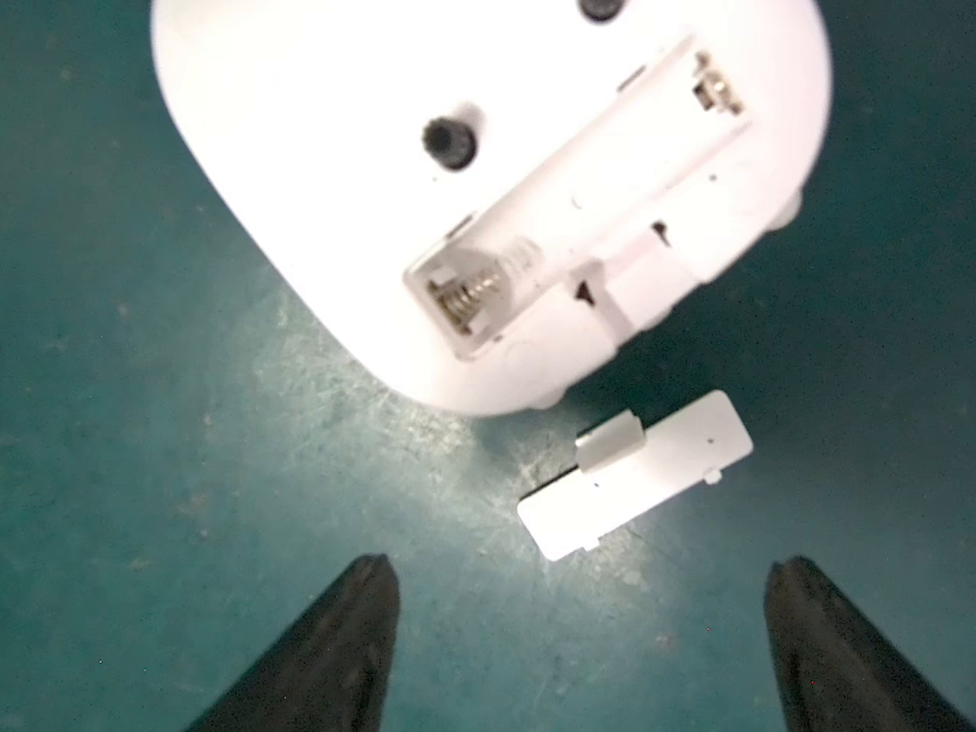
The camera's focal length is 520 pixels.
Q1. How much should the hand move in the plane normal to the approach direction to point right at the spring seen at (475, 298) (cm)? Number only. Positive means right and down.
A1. [-2.0, -3.6]

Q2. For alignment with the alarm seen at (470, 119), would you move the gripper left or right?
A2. left

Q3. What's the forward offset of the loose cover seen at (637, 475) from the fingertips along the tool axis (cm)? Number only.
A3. 3.2

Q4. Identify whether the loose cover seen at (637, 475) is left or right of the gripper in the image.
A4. right

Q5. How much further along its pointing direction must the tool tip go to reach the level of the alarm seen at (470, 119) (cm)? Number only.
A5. 3.8

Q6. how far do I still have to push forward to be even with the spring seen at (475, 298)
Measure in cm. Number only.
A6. 3.9

